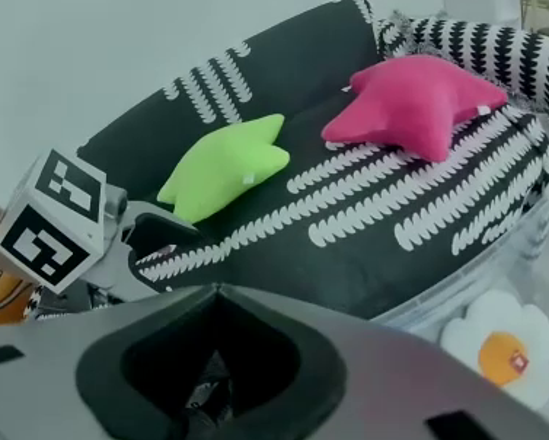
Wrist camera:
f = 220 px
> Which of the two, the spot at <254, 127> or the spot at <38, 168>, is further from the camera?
The spot at <254, 127>
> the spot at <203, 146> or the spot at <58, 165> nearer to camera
The spot at <58, 165>
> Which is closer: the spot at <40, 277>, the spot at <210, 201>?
The spot at <40, 277>
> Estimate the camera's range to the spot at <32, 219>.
8.5 cm
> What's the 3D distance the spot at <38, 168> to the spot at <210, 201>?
35.8 cm
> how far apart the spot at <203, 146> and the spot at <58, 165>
38.3 cm
